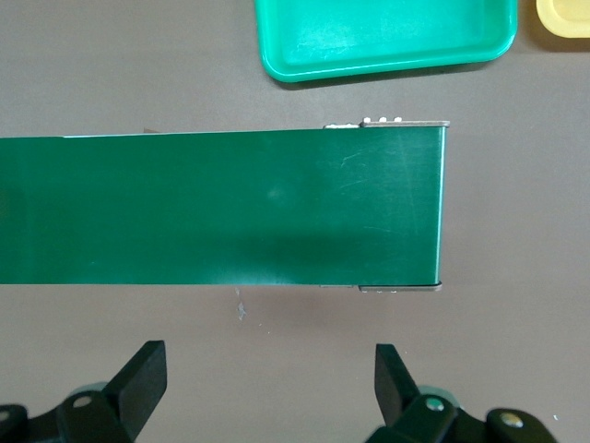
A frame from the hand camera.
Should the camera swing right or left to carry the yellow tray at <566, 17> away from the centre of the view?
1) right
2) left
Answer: 2
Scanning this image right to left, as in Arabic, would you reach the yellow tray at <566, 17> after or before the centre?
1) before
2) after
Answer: 1
